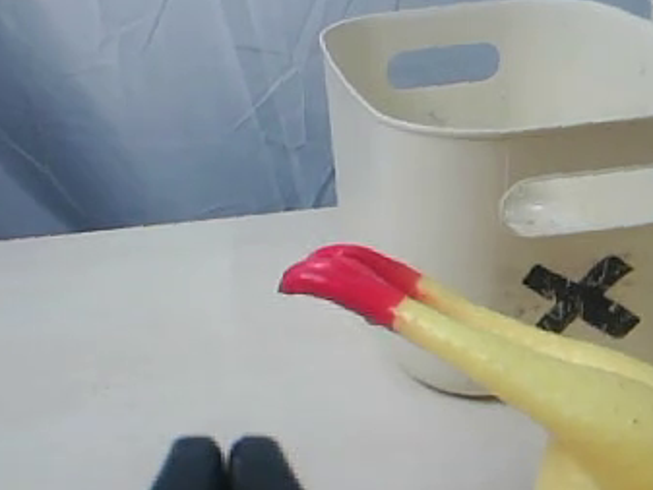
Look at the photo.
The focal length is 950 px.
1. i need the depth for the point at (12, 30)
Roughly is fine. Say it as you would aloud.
eighty-one centimetres
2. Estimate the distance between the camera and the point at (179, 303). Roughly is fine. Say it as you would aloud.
sixty centimetres
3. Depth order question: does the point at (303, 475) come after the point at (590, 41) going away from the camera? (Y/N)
N
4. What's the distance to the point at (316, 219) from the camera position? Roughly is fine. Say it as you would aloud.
seventy centimetres
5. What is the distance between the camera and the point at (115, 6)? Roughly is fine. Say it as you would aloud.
seventy-nine centimetres
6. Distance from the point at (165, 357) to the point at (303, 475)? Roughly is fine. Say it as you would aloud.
thirteen centimetres
